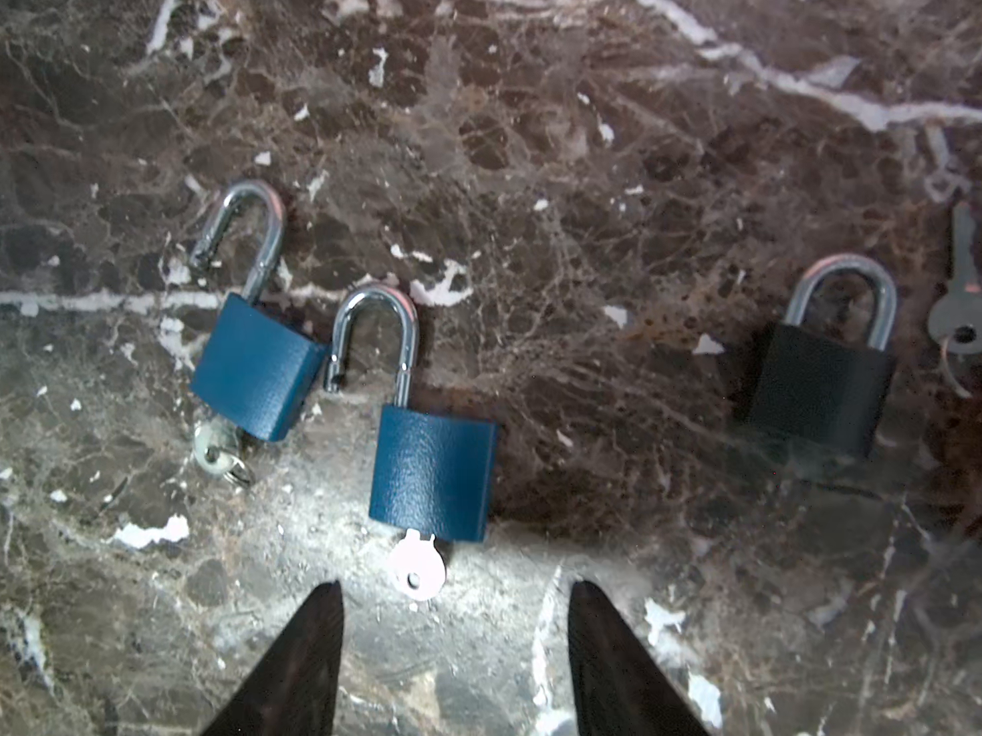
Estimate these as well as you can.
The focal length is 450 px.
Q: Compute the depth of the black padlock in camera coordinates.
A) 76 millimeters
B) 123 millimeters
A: B
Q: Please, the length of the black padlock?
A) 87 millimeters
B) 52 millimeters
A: B
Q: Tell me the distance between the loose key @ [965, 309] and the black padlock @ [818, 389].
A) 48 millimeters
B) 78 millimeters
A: A
